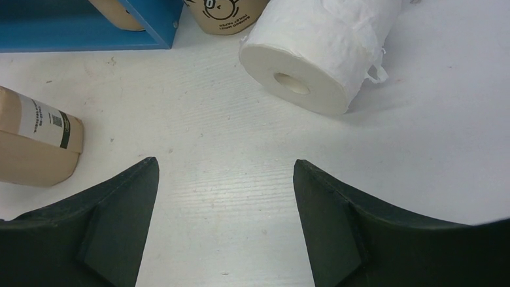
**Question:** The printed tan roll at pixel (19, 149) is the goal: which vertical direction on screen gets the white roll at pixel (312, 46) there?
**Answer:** Down.

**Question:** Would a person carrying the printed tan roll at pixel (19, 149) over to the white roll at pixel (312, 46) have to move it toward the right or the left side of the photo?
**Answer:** Right.

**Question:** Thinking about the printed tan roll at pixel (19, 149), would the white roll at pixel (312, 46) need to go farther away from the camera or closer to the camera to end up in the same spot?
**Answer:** Farther.

